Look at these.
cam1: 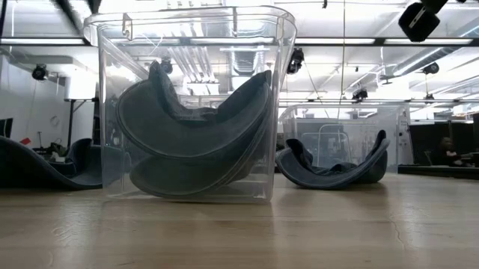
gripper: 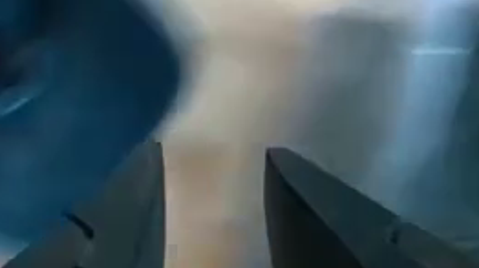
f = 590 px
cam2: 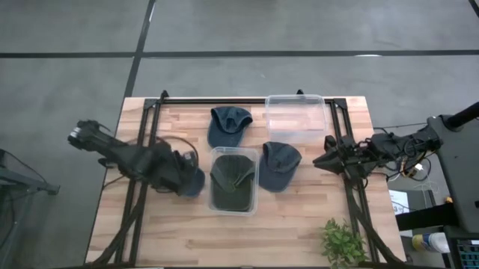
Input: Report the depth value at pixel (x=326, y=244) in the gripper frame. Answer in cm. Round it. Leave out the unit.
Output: 8
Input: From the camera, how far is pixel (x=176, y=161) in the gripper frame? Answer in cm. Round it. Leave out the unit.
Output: 32
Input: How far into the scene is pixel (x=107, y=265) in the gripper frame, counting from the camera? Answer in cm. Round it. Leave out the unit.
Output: 6
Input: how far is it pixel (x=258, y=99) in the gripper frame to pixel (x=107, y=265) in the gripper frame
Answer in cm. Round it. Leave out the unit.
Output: 28
